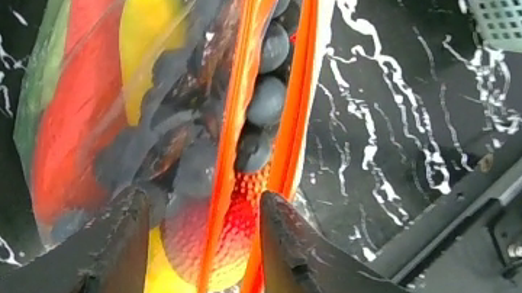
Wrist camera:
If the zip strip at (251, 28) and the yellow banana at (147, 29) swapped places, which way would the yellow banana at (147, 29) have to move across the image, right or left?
right

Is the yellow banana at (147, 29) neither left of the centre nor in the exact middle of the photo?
no

